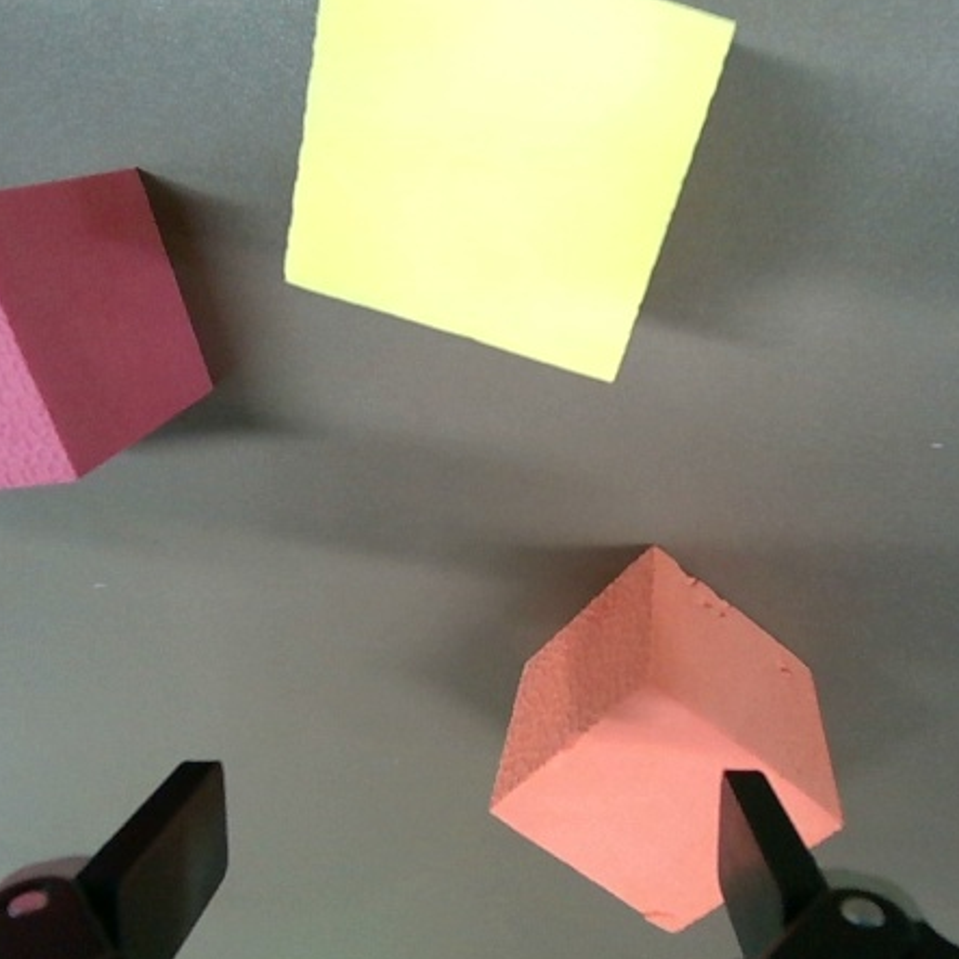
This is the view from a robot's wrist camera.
Which way should the gripper drift, right or left, to steer clear of the pink block located at (11, 343)?
Answer: Right
Dragging the mouse pointer from the yellow block located at (507, 115) to the pink block located at (11, 343) in this image, which way would it move, left or right?
Answer: Left
